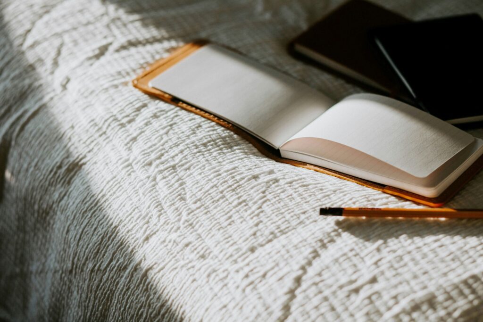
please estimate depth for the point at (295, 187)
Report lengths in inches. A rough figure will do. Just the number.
23
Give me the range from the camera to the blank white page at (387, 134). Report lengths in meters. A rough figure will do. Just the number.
0.58
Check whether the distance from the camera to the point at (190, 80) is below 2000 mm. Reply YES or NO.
YES
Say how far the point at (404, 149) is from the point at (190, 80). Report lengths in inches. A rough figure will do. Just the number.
8
